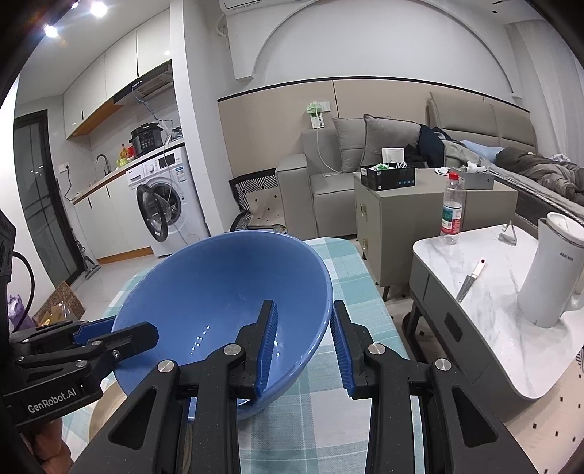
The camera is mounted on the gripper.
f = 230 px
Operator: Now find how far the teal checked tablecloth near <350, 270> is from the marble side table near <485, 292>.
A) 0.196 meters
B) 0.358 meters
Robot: B
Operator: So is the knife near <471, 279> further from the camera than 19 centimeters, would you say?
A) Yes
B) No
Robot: A
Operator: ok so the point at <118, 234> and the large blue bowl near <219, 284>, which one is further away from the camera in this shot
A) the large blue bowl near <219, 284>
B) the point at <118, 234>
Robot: B
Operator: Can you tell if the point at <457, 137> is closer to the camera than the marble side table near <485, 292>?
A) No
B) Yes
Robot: A
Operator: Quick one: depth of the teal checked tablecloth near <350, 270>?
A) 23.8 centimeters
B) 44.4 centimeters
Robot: B
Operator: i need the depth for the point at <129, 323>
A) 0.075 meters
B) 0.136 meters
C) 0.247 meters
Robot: B
